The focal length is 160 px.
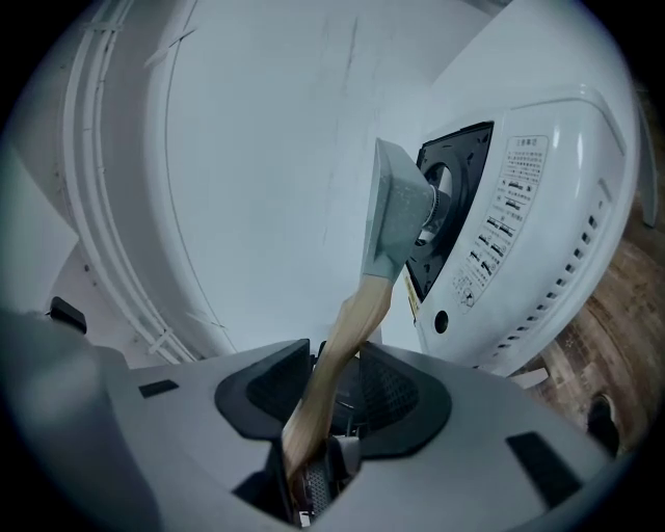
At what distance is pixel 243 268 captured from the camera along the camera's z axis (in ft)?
3.086

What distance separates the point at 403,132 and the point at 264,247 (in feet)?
2.753

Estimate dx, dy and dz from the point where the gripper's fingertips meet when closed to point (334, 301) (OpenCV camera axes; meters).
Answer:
(0.011, 0.178, 0.850)

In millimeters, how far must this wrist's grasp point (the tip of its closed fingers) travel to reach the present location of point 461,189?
207

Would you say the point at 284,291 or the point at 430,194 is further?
the point at 284,291

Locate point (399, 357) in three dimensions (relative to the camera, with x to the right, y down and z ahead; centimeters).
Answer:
(3.6, 5.1, 7.5)

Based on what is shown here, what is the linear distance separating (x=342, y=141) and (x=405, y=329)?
67.0 cm

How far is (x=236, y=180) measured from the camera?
0.644 metres

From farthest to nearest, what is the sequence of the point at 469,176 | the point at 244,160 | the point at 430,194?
the point at 244,160 > the point at 469,176 > the point at 430,194

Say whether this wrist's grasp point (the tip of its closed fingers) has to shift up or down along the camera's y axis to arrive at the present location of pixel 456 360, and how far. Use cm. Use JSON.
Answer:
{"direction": "down", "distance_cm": 3.5}

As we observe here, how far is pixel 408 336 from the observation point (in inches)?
13.96

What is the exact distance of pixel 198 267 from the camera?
3.409 ft

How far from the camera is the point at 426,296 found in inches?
7.12

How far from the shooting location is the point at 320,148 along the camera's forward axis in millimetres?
529

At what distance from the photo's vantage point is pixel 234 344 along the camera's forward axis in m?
1.720

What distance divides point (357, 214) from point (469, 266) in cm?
58.0

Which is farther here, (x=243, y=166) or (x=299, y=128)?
(x=243, y=166)

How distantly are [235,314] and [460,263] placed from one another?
161.1 cm

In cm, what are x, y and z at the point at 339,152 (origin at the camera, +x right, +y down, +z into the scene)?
(2.3, -43.1, 52.7)

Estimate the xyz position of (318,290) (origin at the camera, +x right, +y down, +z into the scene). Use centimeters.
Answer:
(-8.9, 15.5, 92.7)

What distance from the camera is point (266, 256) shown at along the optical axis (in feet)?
2.799

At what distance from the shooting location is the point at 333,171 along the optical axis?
0.572 m

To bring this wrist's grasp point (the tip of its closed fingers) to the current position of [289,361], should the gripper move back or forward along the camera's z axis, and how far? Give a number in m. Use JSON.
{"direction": "back", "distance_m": 0.026}

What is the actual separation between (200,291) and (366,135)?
1.741 m

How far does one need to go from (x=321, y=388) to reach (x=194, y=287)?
5.665 ft

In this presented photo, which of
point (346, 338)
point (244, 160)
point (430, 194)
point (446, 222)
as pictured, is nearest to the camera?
point (430, 194)

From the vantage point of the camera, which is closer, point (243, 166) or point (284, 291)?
point (243, 166)
